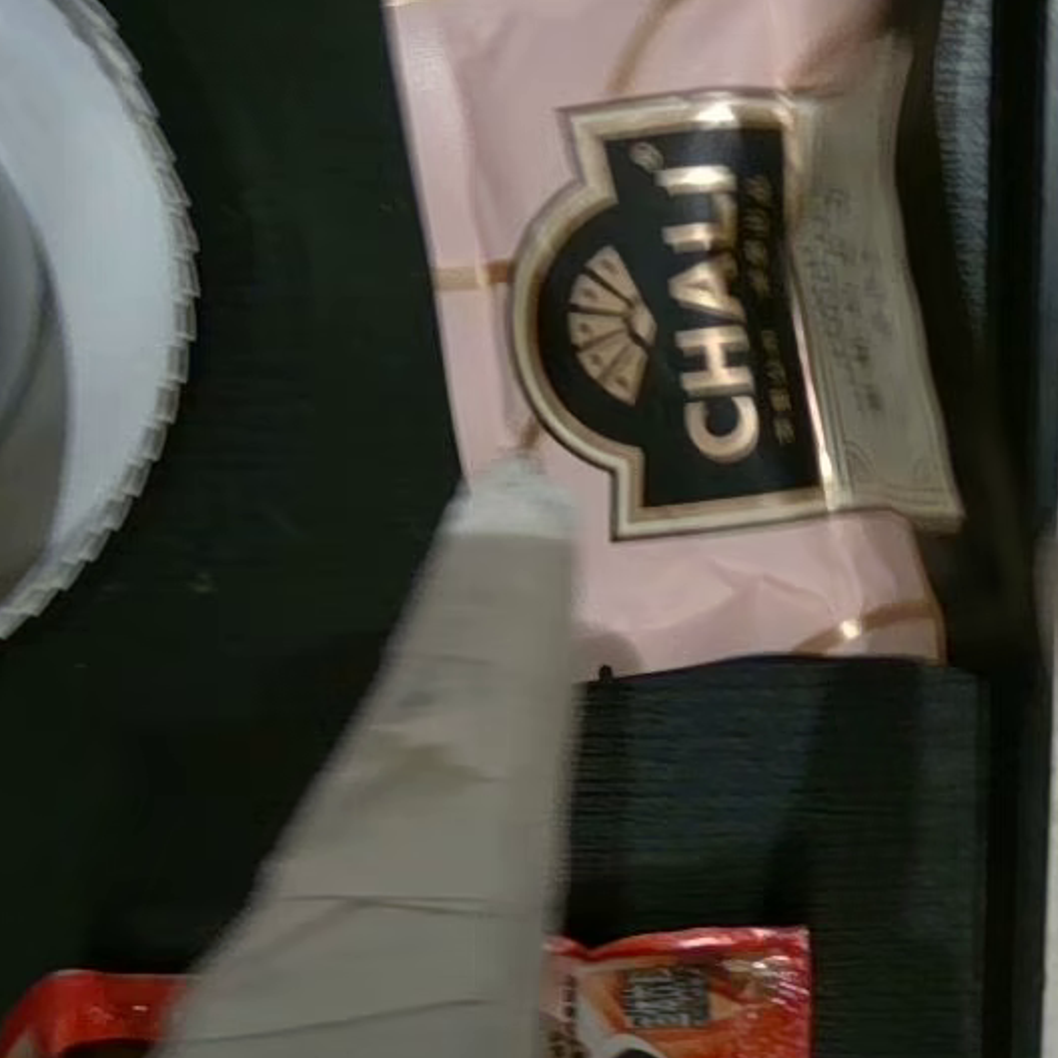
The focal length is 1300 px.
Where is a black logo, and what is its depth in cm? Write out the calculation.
Position in the image: (660, 355)
Edges: (642, 101), (680, 532)
Span in pixels = sqrt((680 - 642)**2 + (532 - 101)**2) = 433 px
Actual span ~ 5.3 cm
Distance = focal length * actual span / span in pixels = 1300 * 5.3 / 433 = 15.9 cm
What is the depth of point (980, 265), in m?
0.163
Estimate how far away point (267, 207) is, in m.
0.163
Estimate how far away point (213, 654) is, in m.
0.175
